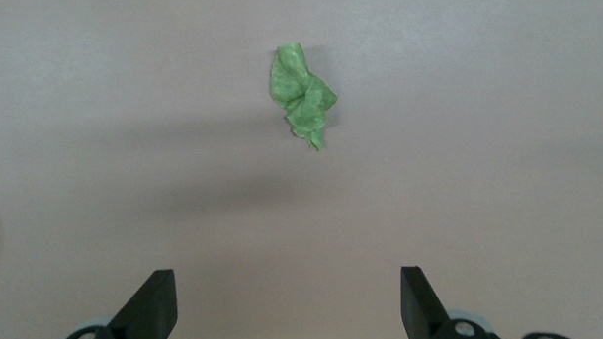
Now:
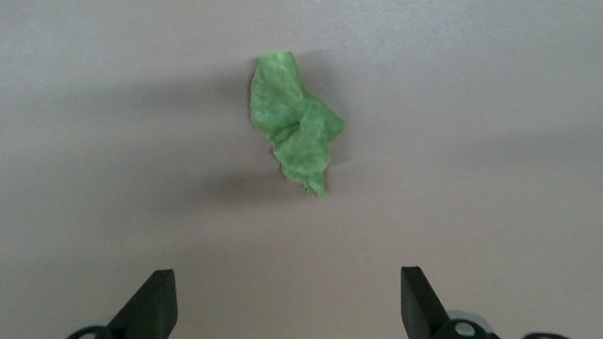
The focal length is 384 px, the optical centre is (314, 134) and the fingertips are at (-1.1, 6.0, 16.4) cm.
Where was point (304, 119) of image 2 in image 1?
[308, 91]
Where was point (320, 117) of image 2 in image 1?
[319, 89]
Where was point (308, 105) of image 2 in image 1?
[311, 80]
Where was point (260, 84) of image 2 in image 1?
[278, 67]
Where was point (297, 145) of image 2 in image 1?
[303, 110]
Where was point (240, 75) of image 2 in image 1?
[264, 62]
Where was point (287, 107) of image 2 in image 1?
[296, 83]
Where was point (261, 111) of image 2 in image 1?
[278, 86]
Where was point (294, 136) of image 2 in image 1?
[301, 104]
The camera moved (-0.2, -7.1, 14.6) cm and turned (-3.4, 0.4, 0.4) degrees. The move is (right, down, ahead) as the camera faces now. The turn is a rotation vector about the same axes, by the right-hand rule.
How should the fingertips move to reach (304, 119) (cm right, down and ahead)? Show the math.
In image 1: (308, 91)
Lens distortion: small
Corrected for the turn = (308, 91) rotated by (3.4, -0.4, -0.4) degrees = (305, 68)
Shift in y = 68 - 119 = -51 px
Pixels from centre = 68 - 134 = -66 px
Depth = (focal length * move down - pixels from centre * move ahead) / shift = (384 * (-7.1) - (-66) * 14.6) / (-51) = (-2726.4 - (-963.6)) / (-51) = -1762.8 / (-51) = 34.6 cm
Right of the camera = (x - centre x) * depth / focal length = (304 - 314) * 34.6 / 384 = -0.9 cm
Down from the camera = (y - centre y) * depth / focal length = (119 - 134) * 34.6 / 384 = -1.4 cm
From the fingertips = (right, down, depth) - fingertips = (-0.9, -1.4, 34.6) - (-1.1, 6.0, 16.4) = (0.2, -7.4, 18.2) cm
Would closing now pinch that exact spot? no
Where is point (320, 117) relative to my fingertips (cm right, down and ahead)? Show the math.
In image 1: (319, 89)
Lens distortion: small
Corrected for the turn = (319, 89) rotated by (3.4, -0.4, -0.4) degrees = (316, 66)
Shift in y = 66 - 117 = -51 px
Pixels from centre = 66 - 134 = -68 px
Depth = (focal length * move down - pixels from centre * move ahead) / shift = (384 * (-7.1) - (-68) * 14.6) / (-51) = (-2726.4 - (-992.8)) / (-51) = -1733.6 / (-51) = 34.0 cm
Right of the camera = (x - centre x) * depth / focal length = (320 - 314) * 34.0 / 384 = 0.5 cm
Down from the camera = (y - centre y) * depth / focal length = (117 - 134) * 34.0 / 384 = -1.5 cm
From the fingertips = (right, down, depth) - fingertips = (0.5, -1.5, 34.0) - (-1.1, 6.0, 16.4) = (1.6, -7.5, 17.6) cm
Would closing now pinch that exact spot? no
